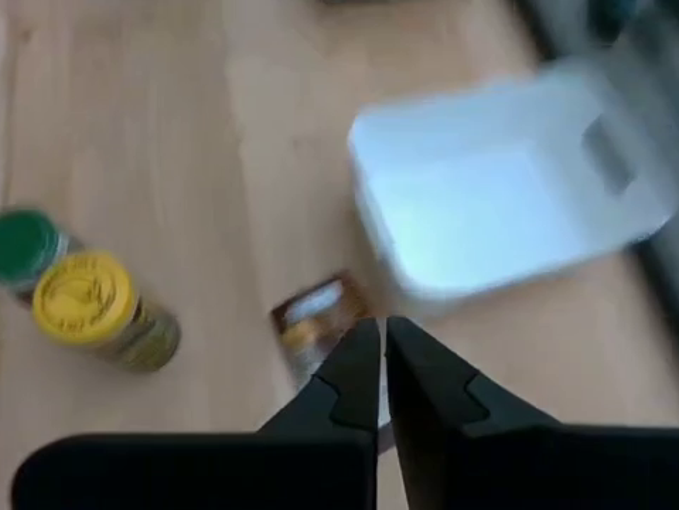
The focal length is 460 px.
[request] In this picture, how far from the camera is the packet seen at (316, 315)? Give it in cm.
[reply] Maybe 34.2 cm.
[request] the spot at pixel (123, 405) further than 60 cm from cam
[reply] nope
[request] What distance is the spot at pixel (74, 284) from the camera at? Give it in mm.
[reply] The depth is 232 mm.
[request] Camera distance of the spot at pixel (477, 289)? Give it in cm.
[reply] 30.5 cm, roughly.
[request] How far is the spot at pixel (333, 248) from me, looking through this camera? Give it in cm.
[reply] That's 36.6 cm.
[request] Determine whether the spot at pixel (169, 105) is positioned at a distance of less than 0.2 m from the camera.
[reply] nope
